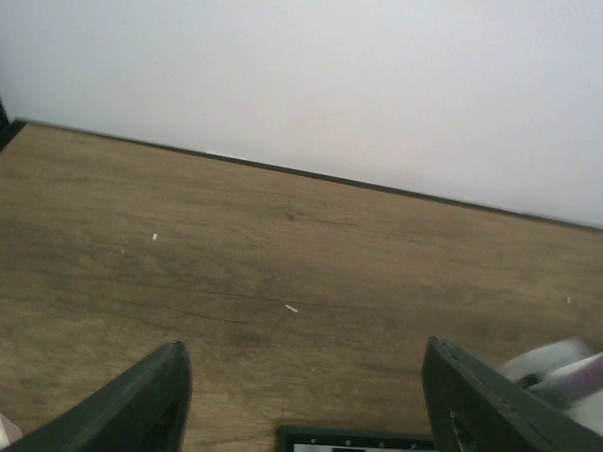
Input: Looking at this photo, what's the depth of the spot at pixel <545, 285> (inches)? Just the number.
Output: 21.7
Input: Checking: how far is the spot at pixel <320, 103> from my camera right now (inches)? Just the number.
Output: 20.7
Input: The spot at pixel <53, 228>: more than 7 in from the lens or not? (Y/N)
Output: Y
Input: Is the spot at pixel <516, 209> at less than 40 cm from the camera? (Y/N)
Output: N
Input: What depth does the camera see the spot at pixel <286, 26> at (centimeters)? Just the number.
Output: 45.1
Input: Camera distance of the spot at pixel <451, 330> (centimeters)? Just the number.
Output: 45.3
